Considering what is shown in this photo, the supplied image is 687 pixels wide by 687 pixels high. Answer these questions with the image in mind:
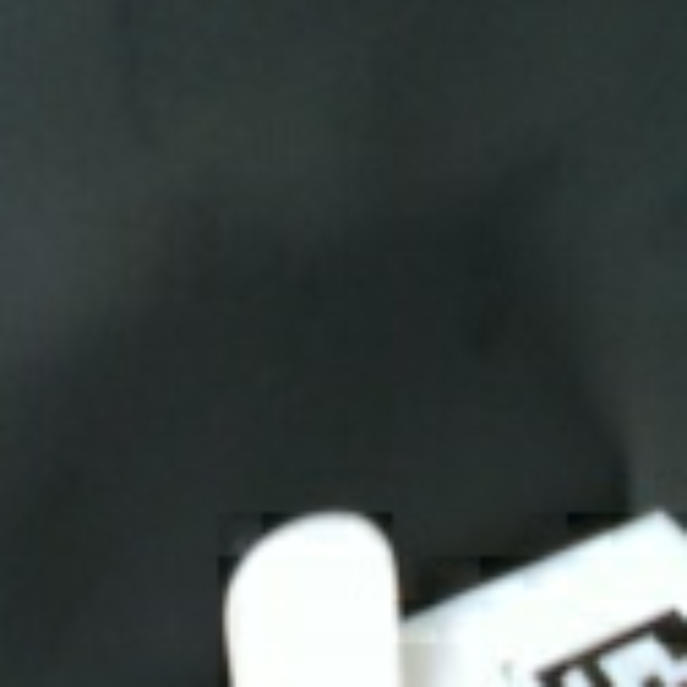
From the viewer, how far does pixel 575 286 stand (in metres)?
0.131

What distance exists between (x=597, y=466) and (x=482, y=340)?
0.023 m

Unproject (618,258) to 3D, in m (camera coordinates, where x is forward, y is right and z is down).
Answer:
(0.132, 0.042, -0.007)

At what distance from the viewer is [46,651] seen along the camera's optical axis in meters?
0.118

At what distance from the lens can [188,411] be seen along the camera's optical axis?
11.9 centimetres

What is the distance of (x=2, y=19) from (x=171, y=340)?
0.031 metres

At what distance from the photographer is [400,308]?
0.124 m

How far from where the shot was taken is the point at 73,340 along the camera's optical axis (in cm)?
11.4

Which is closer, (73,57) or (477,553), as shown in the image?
(73,57)

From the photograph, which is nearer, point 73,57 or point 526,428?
point 73,57

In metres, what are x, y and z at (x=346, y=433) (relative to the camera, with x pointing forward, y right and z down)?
(0.124, 0.000, 0.007)

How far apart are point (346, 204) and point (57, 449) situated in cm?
4.4

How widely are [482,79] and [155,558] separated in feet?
0.197

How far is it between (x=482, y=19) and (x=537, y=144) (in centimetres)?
1.3

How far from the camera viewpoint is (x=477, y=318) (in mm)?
127

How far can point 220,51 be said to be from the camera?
0.114 meters

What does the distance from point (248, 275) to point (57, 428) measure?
0.028 metres

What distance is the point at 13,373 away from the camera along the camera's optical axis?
0.113 meters

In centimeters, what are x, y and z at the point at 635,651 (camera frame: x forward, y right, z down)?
(11.3, 3.8, 2.3)

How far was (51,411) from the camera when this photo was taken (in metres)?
0.114
